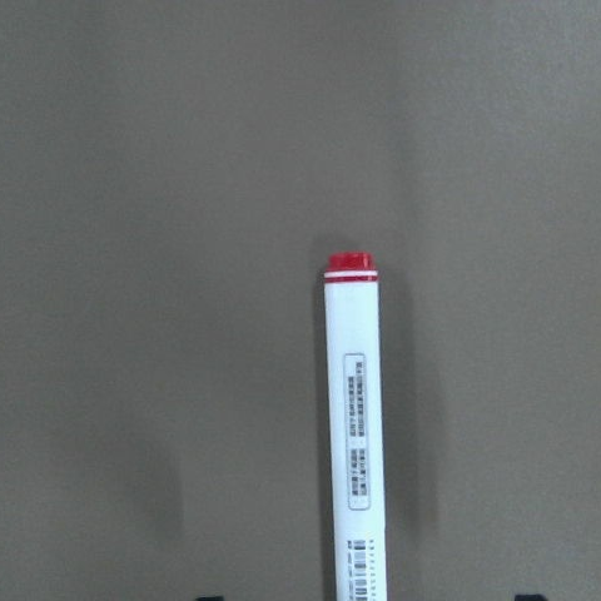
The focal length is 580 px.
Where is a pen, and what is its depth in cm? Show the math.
Location: (352, 276)
Edge pixels: (331, 427), (381, 425)
Span in pixels = √((381 - 331)² + (427 - 425)²) = 50 px
Physical span ≈ 1.5 cm
Distance = focal length · physical span / span in pixels = 580 · 1.5 / 50 = 17.4 cm
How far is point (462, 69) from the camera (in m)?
0.183
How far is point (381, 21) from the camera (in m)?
0.182
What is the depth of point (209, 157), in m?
0.182
